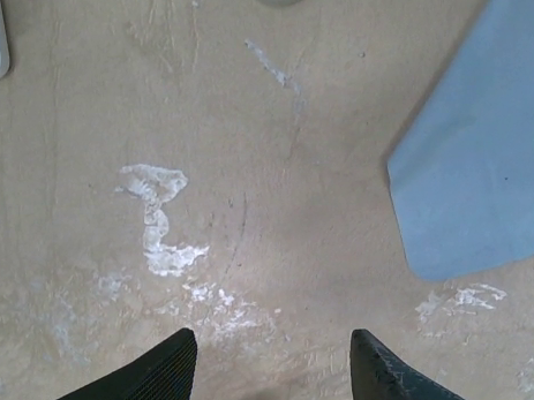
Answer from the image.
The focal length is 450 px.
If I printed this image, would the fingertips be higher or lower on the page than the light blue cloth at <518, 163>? Lower.
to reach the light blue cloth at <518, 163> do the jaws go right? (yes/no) Yes.
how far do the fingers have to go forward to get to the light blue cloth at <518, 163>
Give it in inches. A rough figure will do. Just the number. 4
